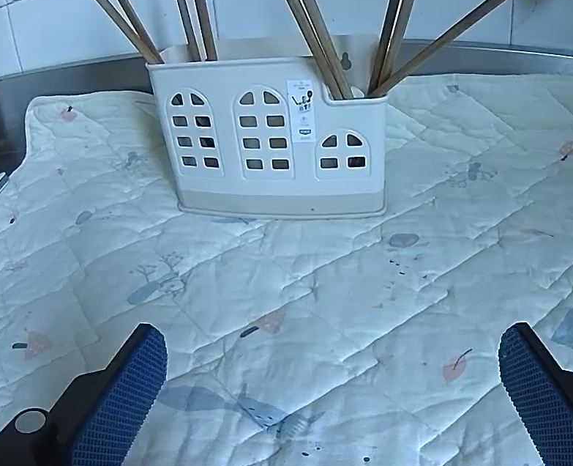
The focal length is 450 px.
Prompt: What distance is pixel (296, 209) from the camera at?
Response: about 38.7 cm

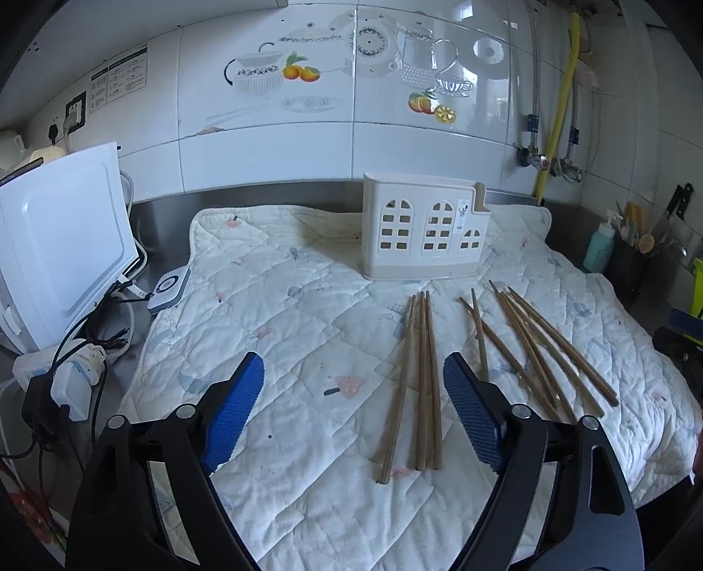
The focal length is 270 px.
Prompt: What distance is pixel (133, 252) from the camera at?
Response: about 38.0 cm

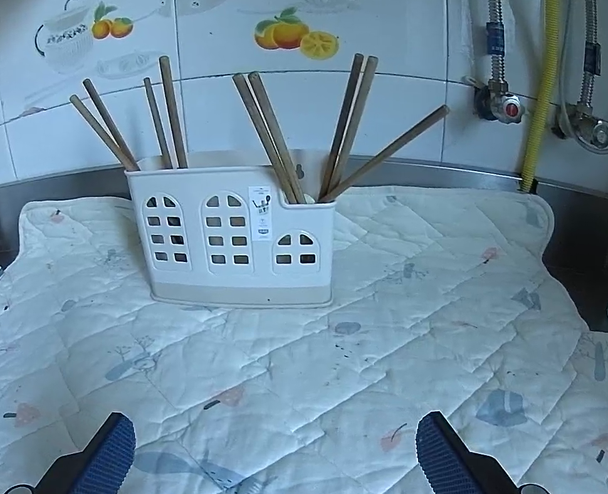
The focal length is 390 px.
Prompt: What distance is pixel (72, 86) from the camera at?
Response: about 45.3 cm

